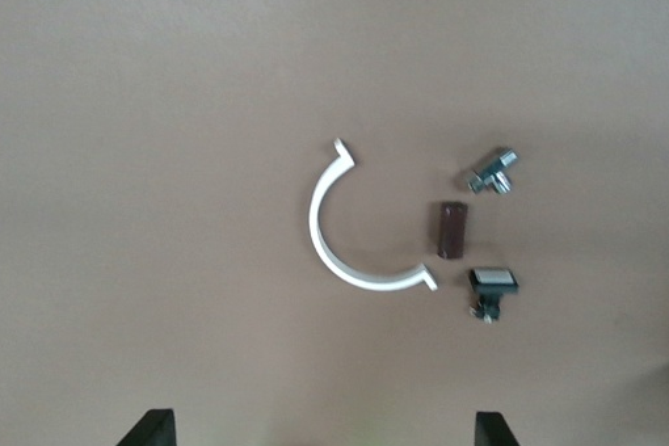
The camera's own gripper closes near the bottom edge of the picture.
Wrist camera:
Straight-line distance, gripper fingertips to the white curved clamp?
43.1 centimeters
